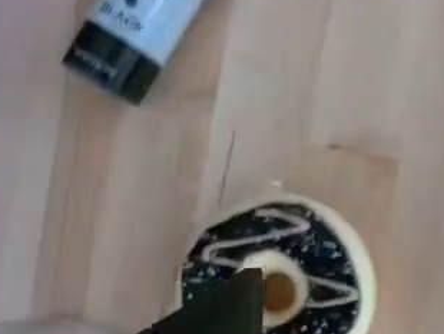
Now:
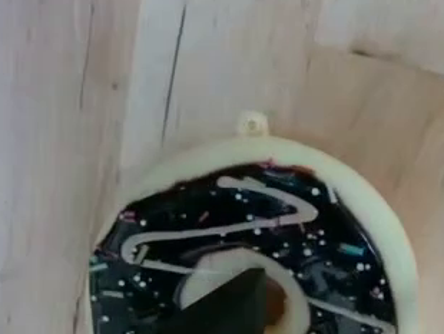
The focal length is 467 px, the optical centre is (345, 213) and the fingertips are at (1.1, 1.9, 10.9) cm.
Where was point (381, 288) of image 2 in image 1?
[348, 267]
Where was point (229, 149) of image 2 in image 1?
[261, 198]
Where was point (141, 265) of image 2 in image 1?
[212, 263]
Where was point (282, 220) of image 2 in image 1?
[292, 230]
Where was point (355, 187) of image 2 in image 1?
[331, 214]
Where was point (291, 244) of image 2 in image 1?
[296, 244]
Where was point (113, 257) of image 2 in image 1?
[198, 258]
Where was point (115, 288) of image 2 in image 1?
[197, 277]
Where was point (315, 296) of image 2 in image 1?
[311, 273]
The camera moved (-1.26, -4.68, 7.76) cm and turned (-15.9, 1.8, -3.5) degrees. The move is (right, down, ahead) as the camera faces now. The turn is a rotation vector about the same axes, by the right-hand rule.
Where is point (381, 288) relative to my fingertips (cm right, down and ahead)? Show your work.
Match in image 1: (348, 267)
Lens distortion: small
With the camera's turn undone = (348, 267) rotated by (15.9, -1.8, 3.5) degrees = (334, 136)
Disparity in y = 136 − 288 = -152 px
Pixels from centre = 136 − 213 = -77 px
Depth = (focal length × move down − pixels from centre × move ahead) / disparity = (467 × (-4.68) − (-77) × 7.76) / (-152) = (-2185.56 − (-597.52)) / (-152) = -1588.04 / (-152) = 10.4 cm
Right of the camera = (x − centre x) × depth / focal length = (381 − 345) × 10.4 / 467 = 0.8 cm
Down from the camera = (y − centre y) × depth / focal length = (288 − 213) × 10.4 / 467 = 1.7 cm
From the fingertips = (right, down, depth) − fingertips = (0.8, 1.7, 10.4) − (1.1, 1.9, 10.9) = (-0.3, -0.2, -0.5) cm
Would the fingertips close on that exact spot? yes
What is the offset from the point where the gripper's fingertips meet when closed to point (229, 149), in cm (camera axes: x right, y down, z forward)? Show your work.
Match in image 1: (261, 198)
Lens distortion: small
With the camera's turn undone = (261, 198) rotated by (15.9, -1.8, 3.5) degrees = (246, 57)
Disparity in y = 57 − 149 = -92 px
Pixels from centre = 57 − 213 = -156 px
Depth = (focal length × move down − pixels from centre × move ahead) / disparity = (467 × (-4.68) − (-156) × 7.76) / (-92) = (-2185.56 − (-1210.56)) / (-92) = -975 / (-92) = 10.6 cm
Right of the camera = (x − centre x) × depth / focal length = (229 − 345) × 10.6 / 467 = -2.6 cm
Down from the camera = (y − centre y) × depth / focal length = (149 − 213) × 10.6 / 467 = -1.5 cm
From the fingertips = (right, down, depth) − fingertips = (-2.6, -1.5, 10.6) − (1.1, 1.9, 10.9) = (-3.7, -3.4, -0.3) cm
Would the fingertips close on that exact spot? no
